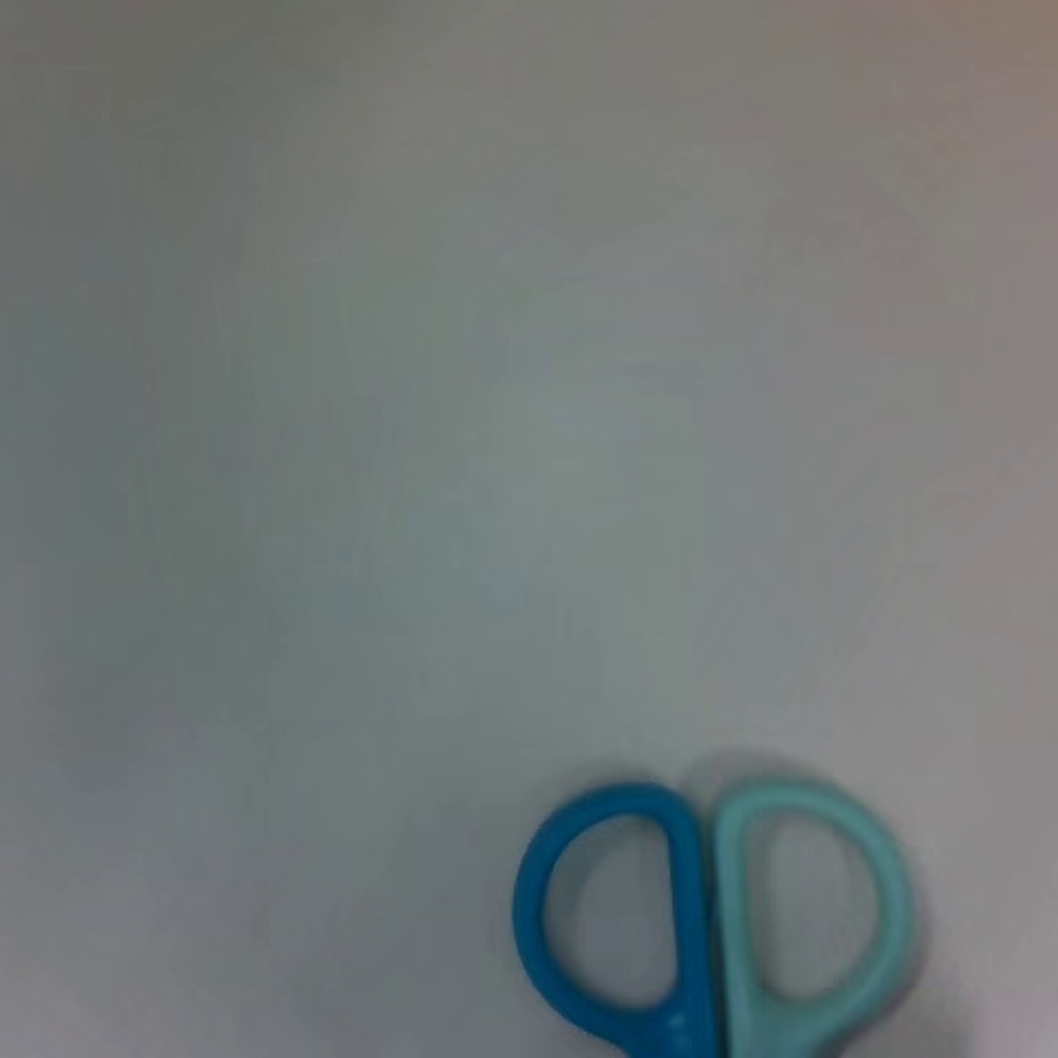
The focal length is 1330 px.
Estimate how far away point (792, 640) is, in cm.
18.8
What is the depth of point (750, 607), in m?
0.19
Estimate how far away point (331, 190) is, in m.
0.20
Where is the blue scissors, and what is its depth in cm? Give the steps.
Location: (770, 1026)
Edges: (514, 919), (915, 919)
Span in the image = 915 − 514 = 401 px
Physical span ≈ 5.3 cm
Depth = focal length × physical span ÷ span in the image = 1330 × 5.3 ÷ 401 = 17.6 cm
